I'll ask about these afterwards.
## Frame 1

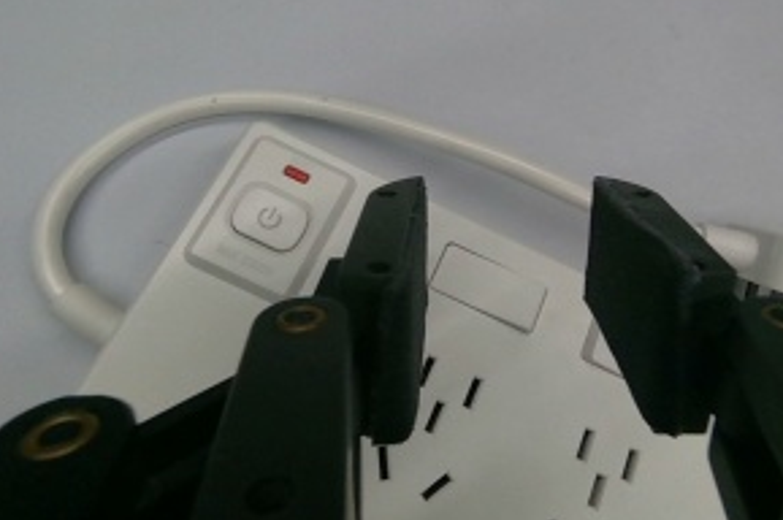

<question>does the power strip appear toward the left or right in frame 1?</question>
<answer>right</answer>
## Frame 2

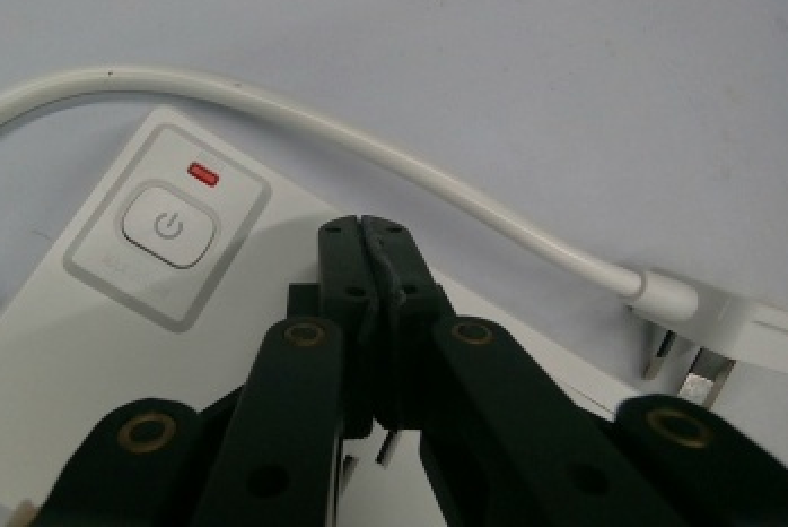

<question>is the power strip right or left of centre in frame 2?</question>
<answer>left</answer>
